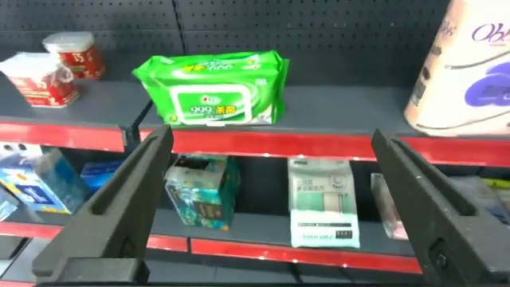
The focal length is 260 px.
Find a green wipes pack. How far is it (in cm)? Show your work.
Location: (212, 90)
Edges: (148, 93), (284, 87)
Span in pixels = sqrt((284 - 148)^2 + (93 - 87)^2) = 136 px
True span: about 19.6 cm
Depth = focal length * true span / span in pixels = 260 * 19.6 / 136 = 37.5 cm
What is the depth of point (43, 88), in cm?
44.8
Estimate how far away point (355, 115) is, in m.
0.435
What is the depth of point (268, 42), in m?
0.601
